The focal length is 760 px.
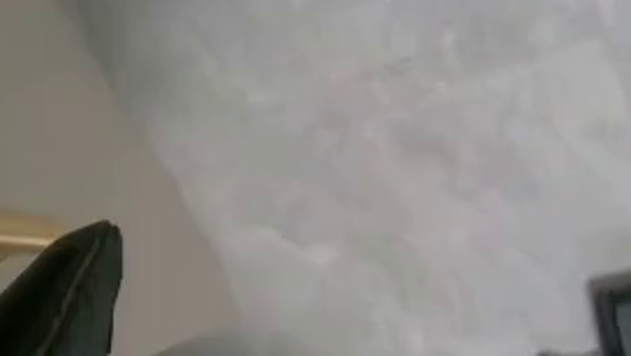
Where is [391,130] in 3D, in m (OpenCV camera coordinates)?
(0.081, -0.049, 0.802)

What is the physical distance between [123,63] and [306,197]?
0.239m

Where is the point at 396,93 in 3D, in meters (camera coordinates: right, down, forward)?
(0.086, -0.087, 0.807)

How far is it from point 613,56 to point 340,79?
0.943ft

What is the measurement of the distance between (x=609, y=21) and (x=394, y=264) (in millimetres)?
342

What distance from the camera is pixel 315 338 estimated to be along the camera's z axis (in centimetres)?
77.6

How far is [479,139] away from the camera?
31.30 inches

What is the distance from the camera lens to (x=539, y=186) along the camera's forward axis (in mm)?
784

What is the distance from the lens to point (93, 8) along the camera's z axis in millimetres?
831

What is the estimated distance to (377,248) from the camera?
0.787m

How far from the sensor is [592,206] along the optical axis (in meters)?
0.775

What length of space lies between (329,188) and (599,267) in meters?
0.293

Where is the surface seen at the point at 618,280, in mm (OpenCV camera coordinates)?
(314, 106, 763)

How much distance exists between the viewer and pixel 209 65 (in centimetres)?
81.9

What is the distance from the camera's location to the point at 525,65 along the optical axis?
2.630ft

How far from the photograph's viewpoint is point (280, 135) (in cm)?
80.8

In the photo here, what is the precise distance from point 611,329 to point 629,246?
0.292 feet

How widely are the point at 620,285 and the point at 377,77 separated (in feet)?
1.094
